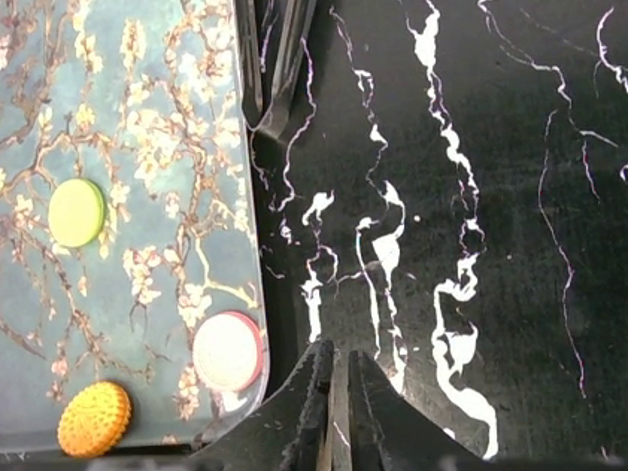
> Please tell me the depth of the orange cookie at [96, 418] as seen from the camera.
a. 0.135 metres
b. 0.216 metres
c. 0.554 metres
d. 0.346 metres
d
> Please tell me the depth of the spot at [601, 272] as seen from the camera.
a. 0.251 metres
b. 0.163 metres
a
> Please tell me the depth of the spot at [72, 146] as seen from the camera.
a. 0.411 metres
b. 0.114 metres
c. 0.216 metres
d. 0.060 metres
a
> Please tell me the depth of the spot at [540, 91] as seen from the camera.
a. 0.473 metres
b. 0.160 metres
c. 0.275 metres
c
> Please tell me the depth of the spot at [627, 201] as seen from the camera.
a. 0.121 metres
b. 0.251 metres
b
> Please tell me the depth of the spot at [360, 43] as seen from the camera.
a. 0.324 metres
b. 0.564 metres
a
